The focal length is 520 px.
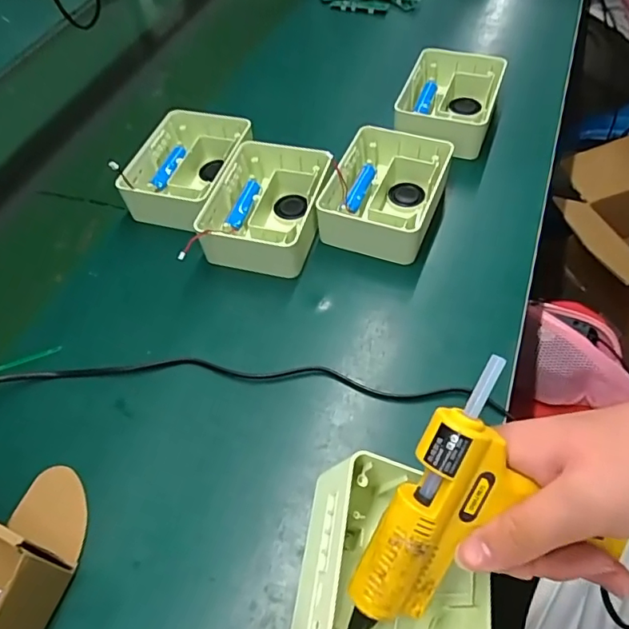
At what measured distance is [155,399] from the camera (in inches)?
17.39

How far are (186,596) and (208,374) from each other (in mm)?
172

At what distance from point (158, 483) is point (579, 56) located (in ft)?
3.459

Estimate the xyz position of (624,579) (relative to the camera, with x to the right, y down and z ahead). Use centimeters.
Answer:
(15.7, 13.4, 26.4)

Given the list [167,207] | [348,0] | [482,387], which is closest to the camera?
[482,387]

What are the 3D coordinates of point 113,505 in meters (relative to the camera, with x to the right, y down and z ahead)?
(-0.151, 0.144, 0.391)

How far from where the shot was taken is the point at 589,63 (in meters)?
0.997

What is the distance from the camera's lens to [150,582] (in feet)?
1.176

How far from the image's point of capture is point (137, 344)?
18.63 inches

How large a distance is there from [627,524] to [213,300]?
1.208ft

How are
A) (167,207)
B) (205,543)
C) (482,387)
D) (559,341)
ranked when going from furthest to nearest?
(559,341) > (167,207) > (205,543) > (482,387)

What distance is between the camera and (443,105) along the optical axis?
2.184ft

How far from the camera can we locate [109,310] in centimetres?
49.5

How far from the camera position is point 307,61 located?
900 mm

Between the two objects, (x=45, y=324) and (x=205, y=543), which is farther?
(x=45, y=324)

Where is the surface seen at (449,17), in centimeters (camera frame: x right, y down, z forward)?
(21.2, -46.5, 81.8)

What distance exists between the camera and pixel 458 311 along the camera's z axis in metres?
0.485

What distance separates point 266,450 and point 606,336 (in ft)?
1.592

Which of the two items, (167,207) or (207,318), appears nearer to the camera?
(207,318)

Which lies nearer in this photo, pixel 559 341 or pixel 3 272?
pixel 3 272

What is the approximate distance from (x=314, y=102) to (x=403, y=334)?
64.3 cm

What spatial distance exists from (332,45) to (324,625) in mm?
858

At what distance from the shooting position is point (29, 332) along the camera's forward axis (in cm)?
49.8
